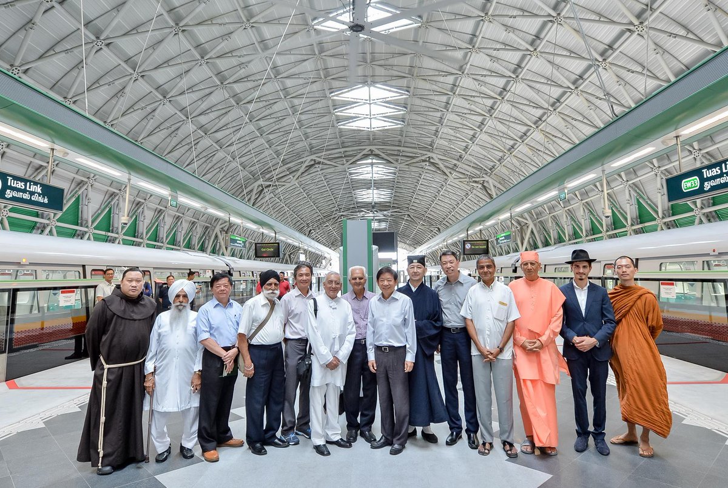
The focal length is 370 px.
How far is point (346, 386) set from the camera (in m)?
3.88

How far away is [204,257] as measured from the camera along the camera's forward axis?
41.6 ft

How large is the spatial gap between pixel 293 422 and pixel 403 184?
114 feet

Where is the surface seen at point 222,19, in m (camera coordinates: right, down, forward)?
(-5.03, -8.00, 13.30)

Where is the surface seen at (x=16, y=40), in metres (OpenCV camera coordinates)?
(-9.99, -5.84, 10.70)

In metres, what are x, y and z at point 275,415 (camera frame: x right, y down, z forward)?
(-0.88, 1.70, 3.70)

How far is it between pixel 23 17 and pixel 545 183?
1455 centimetres

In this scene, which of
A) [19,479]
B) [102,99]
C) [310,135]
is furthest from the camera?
[310,135]

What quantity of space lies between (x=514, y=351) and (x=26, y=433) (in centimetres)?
517

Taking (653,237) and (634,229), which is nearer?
(653,237)

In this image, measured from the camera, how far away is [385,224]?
5622 centimetres

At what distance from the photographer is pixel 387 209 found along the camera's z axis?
48438 millimetres

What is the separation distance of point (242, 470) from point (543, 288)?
321 cm

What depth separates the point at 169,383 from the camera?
3336 mm

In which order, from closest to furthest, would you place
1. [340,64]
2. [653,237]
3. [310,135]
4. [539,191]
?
1. [653,237]
2. [539,191]
3. [340,64]
4. [310,135]

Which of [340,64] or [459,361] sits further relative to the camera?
[340,64]

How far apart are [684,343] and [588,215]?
19.4 metres

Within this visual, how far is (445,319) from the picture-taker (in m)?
3.88

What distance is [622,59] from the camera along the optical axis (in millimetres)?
13492

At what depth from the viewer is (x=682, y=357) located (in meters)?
7.29

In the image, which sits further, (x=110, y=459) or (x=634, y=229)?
(x=634, y=229)

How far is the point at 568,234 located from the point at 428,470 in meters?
26.6

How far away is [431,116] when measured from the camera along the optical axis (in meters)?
22.9
